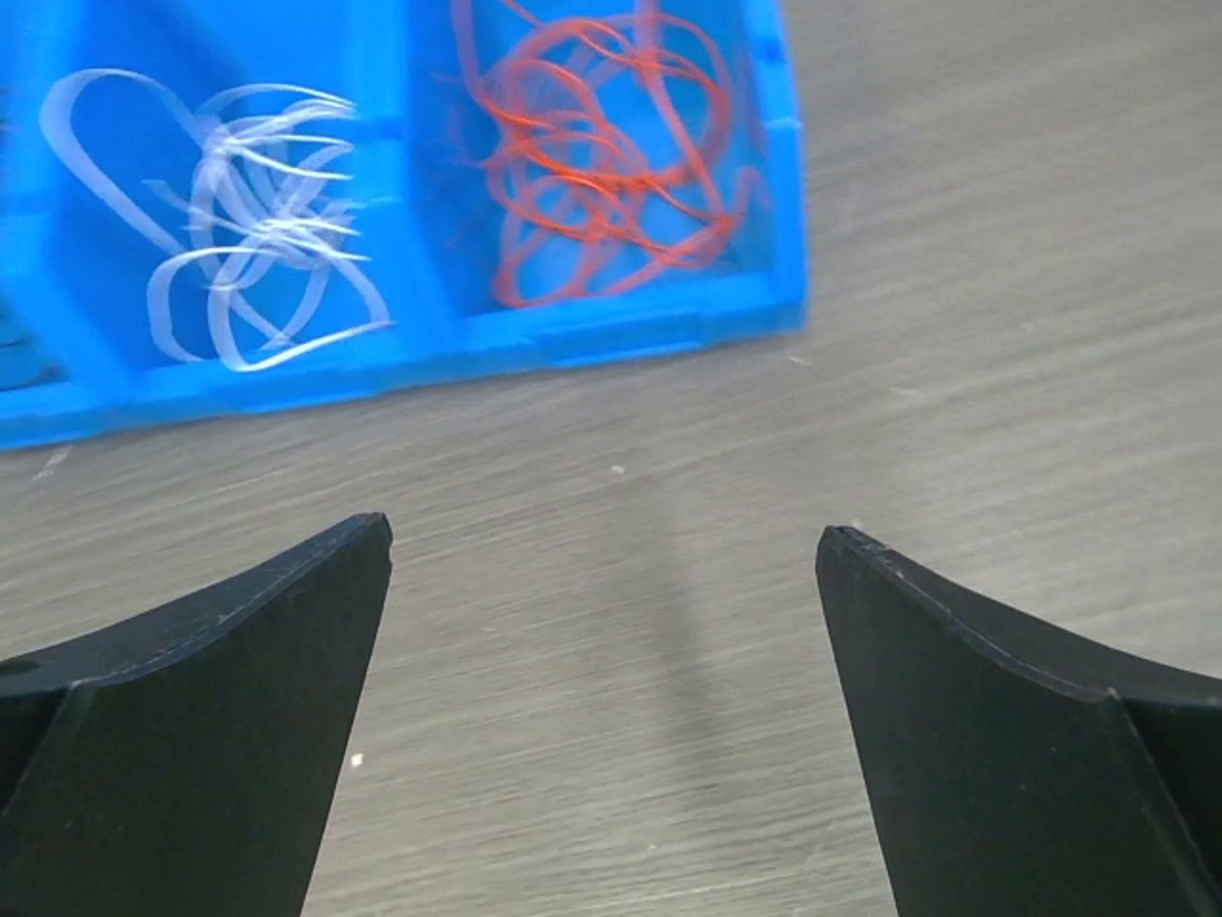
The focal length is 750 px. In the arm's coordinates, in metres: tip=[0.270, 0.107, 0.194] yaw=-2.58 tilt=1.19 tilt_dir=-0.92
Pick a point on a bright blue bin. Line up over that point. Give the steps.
Bright blue bin: at (83, 367)
Where the gripper would land: (700, 623)
Offset right in the picture ~ -0.254 m
Offset up in the picture ~ 0.104 m
Picture right, in the arm's axes = (cos(yaw), sin(yaw)) = (cos(-2.58), sin(-2.58)) = (-0.846, -0.533)
Picture up, in the arm's axes = (-sin(yaw), cos(yaw)) = (0.533, -0.846)
Move = offset right * picture right + offset up * picture up = -0.254 * (-0.846, -0.533) + 0.104 * (0.533, -0.846) = (0.270, 0.047) m
Target = tip + move = (0.270, 0.107) + (0.270, 0.047) = (0.540, 0.154) m
Distance to move = sqrt(0.270**2 + 0.047**2) = 0.274 m
Lined up before moving (within 0.02 m)? 0.274 >= 0.02, so no
